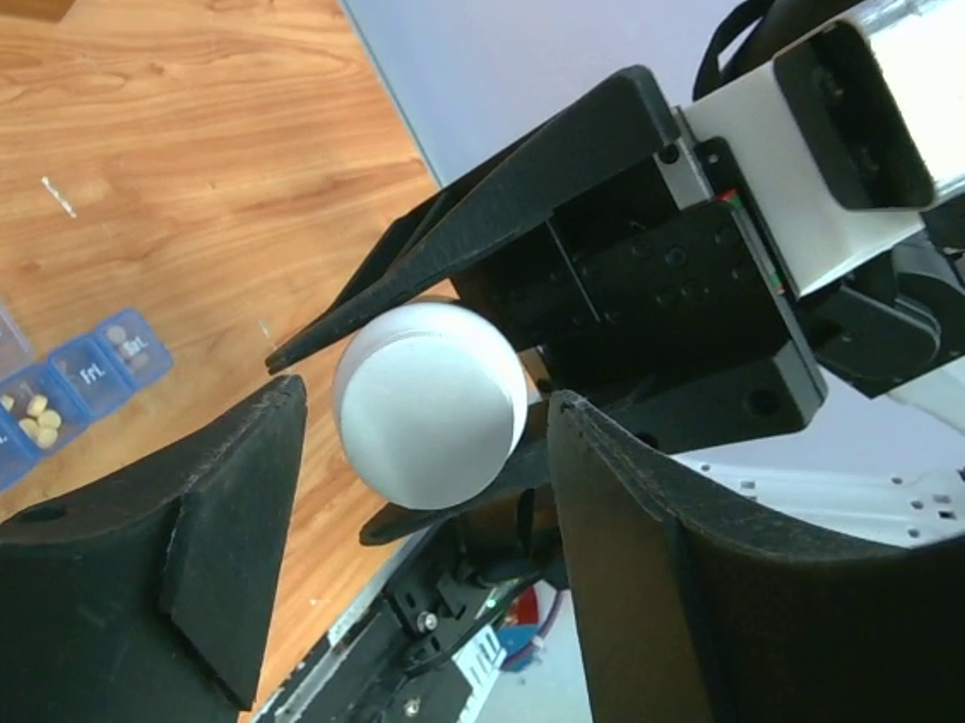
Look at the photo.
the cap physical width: 4.5 cm
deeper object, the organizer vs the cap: the organizer
